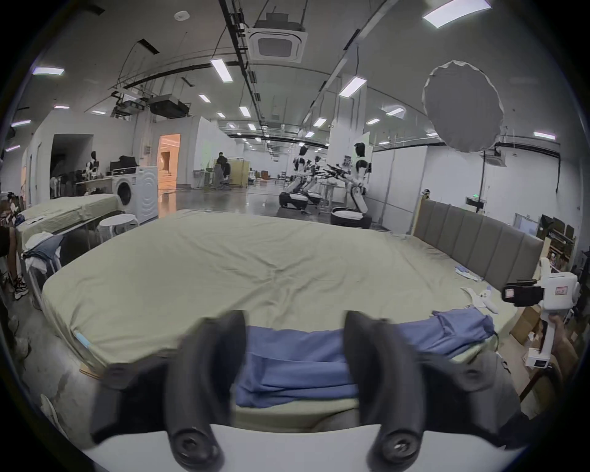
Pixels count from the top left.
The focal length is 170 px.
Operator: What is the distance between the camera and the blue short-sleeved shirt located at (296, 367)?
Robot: 0.23 meters
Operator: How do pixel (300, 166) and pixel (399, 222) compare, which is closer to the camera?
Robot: pixel (399, 222)
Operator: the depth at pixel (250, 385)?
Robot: 0.19 meters
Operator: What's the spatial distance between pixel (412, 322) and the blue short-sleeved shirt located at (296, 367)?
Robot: 0.31 meters
